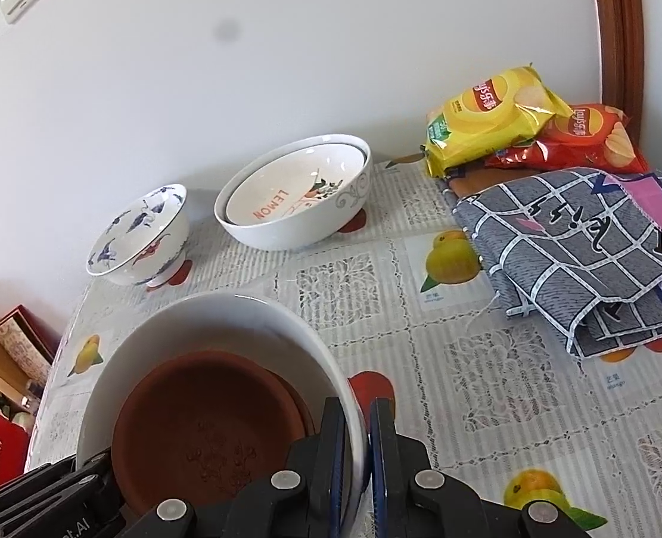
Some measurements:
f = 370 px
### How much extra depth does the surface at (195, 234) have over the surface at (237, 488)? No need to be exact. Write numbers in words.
forty-four centimetres

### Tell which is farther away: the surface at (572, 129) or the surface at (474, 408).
the surface at (572, 129)

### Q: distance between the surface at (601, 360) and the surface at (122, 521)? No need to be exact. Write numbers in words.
thirty-one centimetres

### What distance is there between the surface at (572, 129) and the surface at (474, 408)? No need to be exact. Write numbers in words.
thirty-four centimetres

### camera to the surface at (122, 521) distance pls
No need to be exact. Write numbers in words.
ten centimetres

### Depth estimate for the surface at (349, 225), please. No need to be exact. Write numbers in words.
forty-three centimetres

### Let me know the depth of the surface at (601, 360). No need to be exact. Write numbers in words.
twenty-two centimetres

